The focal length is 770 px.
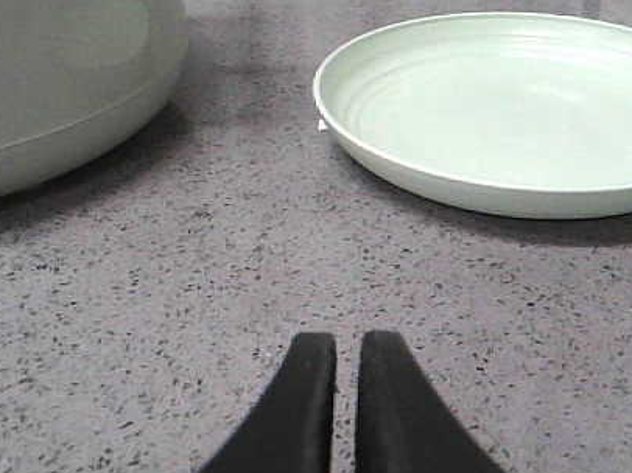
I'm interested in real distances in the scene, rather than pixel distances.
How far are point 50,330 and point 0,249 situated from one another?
58 mm

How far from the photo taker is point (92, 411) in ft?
0.773

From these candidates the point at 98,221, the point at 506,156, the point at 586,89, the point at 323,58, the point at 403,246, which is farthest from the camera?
the point at 323,58

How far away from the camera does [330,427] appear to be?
0.337ft

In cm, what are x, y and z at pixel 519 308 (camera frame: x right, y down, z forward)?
(7.0, 2.5, 26.5)

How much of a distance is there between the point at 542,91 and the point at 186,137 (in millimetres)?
183

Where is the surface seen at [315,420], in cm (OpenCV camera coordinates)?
(0.0, 2.1, 9.1)

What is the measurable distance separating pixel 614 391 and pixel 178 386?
0.433ft

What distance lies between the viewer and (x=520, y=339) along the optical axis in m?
0.253

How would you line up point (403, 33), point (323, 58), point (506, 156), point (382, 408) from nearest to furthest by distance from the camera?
point (382, 408), point (506, 156), point (403, 33), point (323, 58)

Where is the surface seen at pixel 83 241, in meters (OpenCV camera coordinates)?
(-0.090, 0.002, 0.308)

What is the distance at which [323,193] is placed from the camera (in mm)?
331

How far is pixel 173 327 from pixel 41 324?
4.5 centimetres

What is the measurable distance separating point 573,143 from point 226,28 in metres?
0.257

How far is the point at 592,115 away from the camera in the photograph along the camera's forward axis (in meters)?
0.372

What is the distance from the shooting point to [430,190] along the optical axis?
30.0 cm

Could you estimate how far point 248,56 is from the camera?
466mm

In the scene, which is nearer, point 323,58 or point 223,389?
point 223,389

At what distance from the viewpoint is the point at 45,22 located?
0.286 meters

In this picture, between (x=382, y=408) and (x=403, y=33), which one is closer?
(x=382, y=408)

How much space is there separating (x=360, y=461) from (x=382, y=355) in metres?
0.016

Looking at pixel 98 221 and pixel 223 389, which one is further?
pixel 98 221

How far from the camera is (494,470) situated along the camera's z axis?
0.266 feet
